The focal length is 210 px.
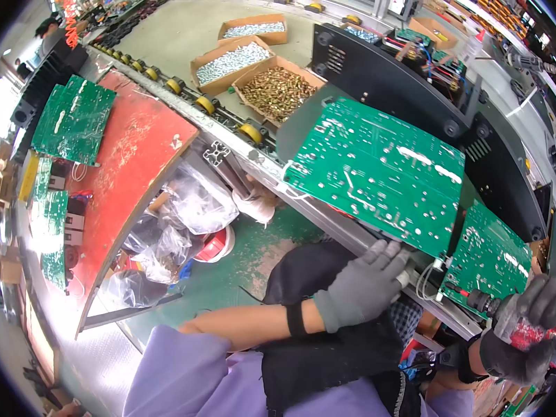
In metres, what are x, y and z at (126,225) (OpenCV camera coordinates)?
(-0.307, 0.036, 0.351)

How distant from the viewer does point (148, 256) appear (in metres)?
0.591

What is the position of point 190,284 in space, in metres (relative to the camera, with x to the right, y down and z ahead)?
(-0.493, 0.430, 1.073)

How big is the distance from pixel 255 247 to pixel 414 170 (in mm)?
929

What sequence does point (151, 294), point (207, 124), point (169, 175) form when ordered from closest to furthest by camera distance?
point (207, 124) → point (169, 175) → point (151, 294)

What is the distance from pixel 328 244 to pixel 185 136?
37.2 centimetres

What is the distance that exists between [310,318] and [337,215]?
0.149 metres

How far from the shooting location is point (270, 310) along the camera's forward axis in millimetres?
270

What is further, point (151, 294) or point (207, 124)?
point (151, 294)

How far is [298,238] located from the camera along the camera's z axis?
105.7 centimetres

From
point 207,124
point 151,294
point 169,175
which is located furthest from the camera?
point 151,294

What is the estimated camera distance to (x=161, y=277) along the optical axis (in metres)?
0.600

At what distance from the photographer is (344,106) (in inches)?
11.07

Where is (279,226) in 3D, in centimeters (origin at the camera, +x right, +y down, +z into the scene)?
(0.8, 9.1, 107.9)

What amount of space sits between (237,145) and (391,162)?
0.240 metres

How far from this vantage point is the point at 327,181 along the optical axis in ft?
0.821

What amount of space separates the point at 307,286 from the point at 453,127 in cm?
36.9

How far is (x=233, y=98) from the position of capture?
464 millimetres

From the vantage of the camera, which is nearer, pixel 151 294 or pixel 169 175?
pixel 169 175

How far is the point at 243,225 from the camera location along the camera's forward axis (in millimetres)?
1100

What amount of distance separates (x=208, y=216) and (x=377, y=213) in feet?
1.562

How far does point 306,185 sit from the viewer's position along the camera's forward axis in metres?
0.255
